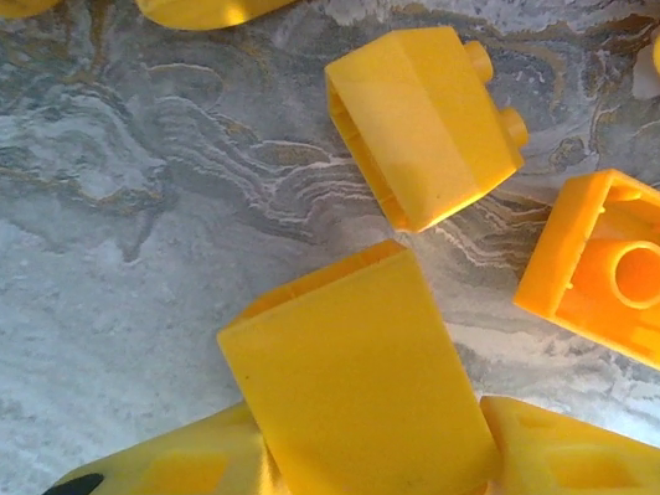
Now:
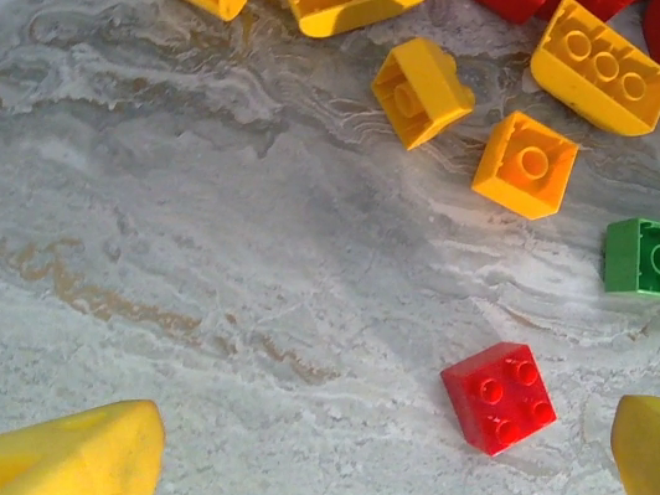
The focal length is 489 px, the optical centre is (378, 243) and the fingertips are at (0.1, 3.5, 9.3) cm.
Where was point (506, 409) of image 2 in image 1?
out of view
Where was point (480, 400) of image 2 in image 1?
out of view
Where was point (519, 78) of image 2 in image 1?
[627, 71]
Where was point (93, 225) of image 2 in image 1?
out of view
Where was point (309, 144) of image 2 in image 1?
[215, 230]
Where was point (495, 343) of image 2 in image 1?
out of view
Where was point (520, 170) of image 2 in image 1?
[610, 293]
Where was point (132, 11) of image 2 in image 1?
out of view
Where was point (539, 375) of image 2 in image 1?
out of view
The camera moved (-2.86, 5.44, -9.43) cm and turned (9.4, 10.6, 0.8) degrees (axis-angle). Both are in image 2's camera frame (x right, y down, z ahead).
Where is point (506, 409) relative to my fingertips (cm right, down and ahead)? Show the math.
Match in image 1: out of view, so can't triangulate
Depth ≈ 18.0 cm
Right of the camera = (x - centre x) * depth / focal length = (506 - 378) * 18.0 / 489 = 4.7 cm
Down from the camera = (y - centre y) * depth / focal length = (409 - 243) * 18.0 / 489 = 6.1 cm
Offset = (right, down, depth) - fingertips = (4.7, 6.1, 18.0) - (0.1, 3.5, 9.3) = (4.6, 2.6, 8.7) cm
Between the fingers? no
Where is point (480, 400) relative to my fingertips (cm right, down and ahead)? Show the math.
Match in image 1: out of view, so can't triangulate
Depth ≈ 17.7 cm
Right of the camera = (x - centre x) * depth / focal length = (480 - 378) * 17.7 / 489 = 3.7 cm
Down from the camera = (y - centre y) * depth / focal length = (400 - 243) * 17.7 / 489 = 5.7 cm
Offset = (right, down, depth) - fingertips = (3.7, 5.7, 17.7) - (0.1, 3.5, 9.3) = (3.6, 2.2, 8.4) cm
Between the fingers? no
